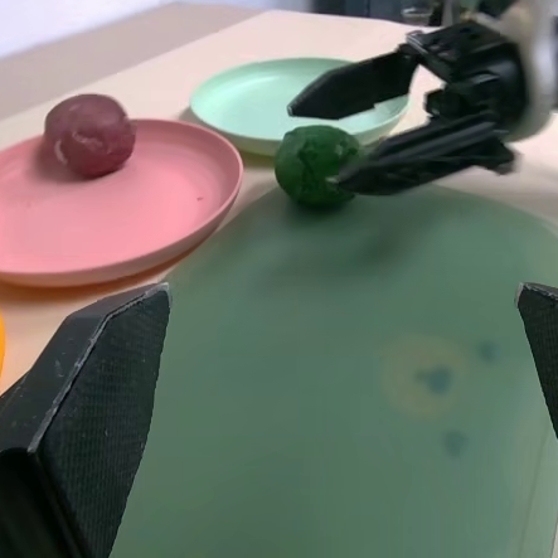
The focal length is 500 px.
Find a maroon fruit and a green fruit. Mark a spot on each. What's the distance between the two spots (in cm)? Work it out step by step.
Maroon fruit: pixel (90, 132), depth ≈ 34.8 cm
Green fruit: pixel (314, 151), depth ≈ 30.7 cm
Gap in the image plane ≈ 15.8 cm
Depth gap = 34.8 − 30.7 = 4.1 cm
Total distance = √(gap in the image plane² + depth gap²) = √(15.8² + 4.1²) = 16.3 cm
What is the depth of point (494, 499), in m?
0.180
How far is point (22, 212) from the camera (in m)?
0.338
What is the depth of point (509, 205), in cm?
32.6
